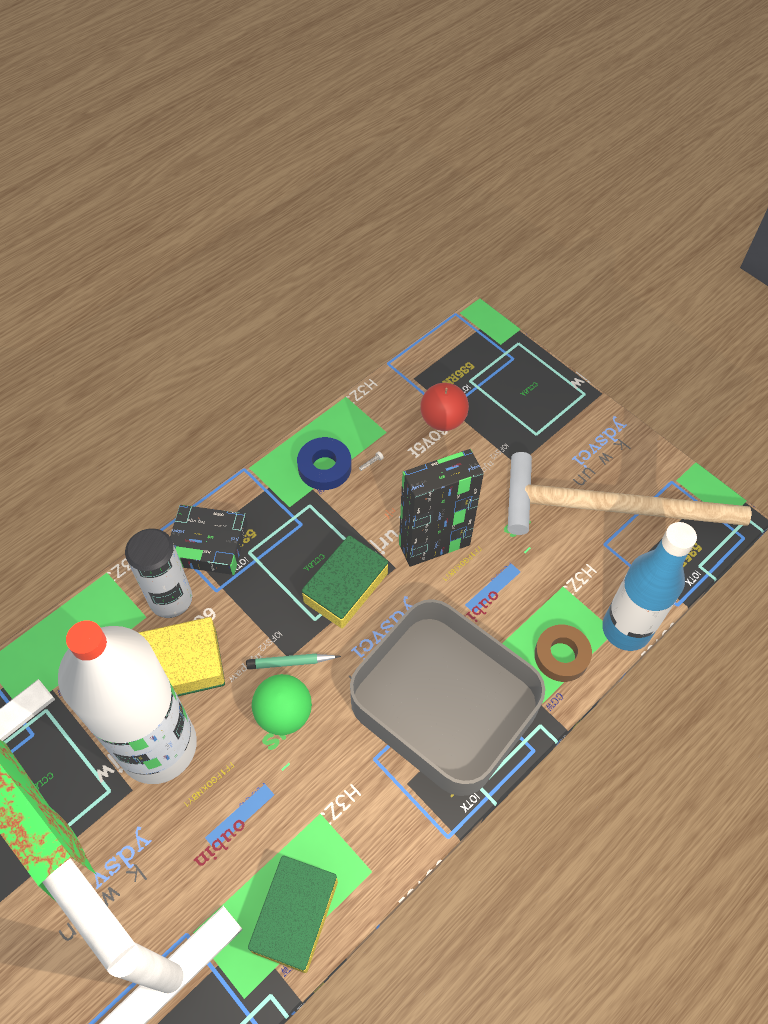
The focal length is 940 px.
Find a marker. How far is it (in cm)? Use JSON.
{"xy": [288, 661], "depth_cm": 109.6}
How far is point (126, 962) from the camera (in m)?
0.750
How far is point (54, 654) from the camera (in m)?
1.109
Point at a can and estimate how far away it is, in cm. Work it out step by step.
Location: (159, 572)
Edges: (138, 583), (180, 562)
Size in the image = √((180 − 138)² + (583 − 562)²) = 47 px
Real size ≈ 5.2 cm
Distance from the camera = focal length × real size / size in the image = 940 × 5.2 / 47 = 104.0 cm
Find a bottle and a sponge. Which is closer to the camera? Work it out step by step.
Bottle: at (126, 701), depth ≈ 83.3 cm
Sponge: at (293, 914), depth ≈ 93.3 cm
Compare the depths: 83.3 < 93.3
Closer to the camera: bottle
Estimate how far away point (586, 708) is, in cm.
108.3
